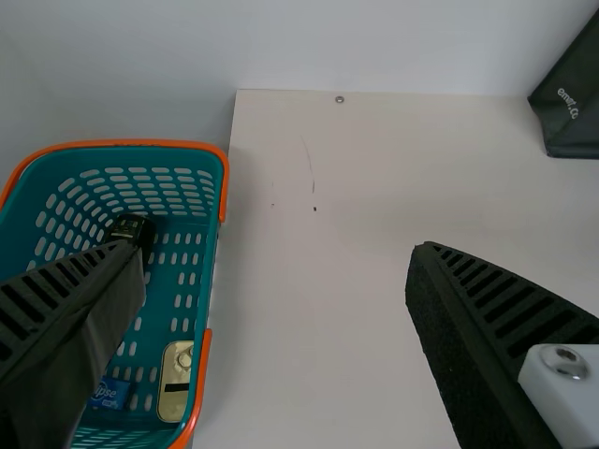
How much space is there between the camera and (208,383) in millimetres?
402

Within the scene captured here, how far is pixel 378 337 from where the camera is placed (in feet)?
1.403

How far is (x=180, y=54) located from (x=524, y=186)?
54.3cm

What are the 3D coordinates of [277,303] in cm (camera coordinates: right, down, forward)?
(-2.7, 10.3, 44.4)

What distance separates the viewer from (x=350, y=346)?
42.3 cm

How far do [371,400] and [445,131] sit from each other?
408mm

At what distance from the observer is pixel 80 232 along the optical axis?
544 mm

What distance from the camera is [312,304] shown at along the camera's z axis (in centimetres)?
44.4

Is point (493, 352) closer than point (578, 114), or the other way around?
point (493, 352)

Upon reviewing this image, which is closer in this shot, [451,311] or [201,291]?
[451,311]

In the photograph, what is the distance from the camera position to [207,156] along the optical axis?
0.489 m

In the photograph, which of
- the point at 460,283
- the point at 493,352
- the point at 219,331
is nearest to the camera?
the point at 493,352

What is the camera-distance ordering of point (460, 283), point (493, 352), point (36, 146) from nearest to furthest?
point (493, 352) → point (460, 283) → point (36, 146)

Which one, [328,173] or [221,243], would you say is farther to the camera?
[328,173]

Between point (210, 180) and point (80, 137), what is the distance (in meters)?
0.342

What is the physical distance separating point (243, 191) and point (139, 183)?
0.570 feet

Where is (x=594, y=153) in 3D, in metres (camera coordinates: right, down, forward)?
(0.441, -0.097, 0.540)

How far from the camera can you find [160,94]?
60.5cm

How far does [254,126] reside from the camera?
0.567 meters

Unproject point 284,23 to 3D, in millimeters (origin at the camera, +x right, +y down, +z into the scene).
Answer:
(-21, -267, 497)

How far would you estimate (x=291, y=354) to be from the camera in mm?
418

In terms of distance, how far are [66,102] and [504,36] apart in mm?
698

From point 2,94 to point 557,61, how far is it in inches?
32.36
